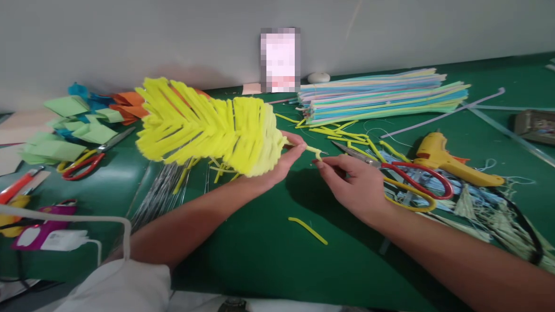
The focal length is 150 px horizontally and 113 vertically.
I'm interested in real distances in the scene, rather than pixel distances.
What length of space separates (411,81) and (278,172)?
0.407 m

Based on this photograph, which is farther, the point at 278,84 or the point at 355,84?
the point at 278,84

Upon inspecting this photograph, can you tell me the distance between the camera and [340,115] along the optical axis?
33.4 cm

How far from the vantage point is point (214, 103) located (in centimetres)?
16.4

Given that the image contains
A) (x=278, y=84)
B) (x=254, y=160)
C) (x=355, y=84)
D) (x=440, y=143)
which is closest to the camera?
(x=254, y=160)

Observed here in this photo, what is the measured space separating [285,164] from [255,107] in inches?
4.39

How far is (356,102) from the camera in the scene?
327 millimetres

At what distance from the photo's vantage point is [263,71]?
360 mm

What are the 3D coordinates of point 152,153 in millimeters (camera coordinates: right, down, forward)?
(-116, -2, 128)

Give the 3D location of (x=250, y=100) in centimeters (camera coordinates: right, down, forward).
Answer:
(-3.6, -9.7, 19.0)

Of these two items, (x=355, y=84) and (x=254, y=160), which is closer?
(x=254, y=160)

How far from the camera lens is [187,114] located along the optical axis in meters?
0.149

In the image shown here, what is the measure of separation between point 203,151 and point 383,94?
1.266 ft

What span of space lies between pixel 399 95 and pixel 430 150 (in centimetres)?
16.2

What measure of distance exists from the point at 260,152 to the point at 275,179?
6.3 cm

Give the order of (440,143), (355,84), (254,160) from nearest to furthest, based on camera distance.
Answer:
(254,160) → (440,143) → (355,84)

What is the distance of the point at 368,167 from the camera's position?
0.203m

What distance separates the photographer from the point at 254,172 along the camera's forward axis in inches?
7.24

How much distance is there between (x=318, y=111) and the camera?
326 millimetres

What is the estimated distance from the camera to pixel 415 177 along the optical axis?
28.5 centimetres

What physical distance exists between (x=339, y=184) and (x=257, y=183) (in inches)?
4.46

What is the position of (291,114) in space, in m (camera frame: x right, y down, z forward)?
(0.035, -0.138, 0.375)
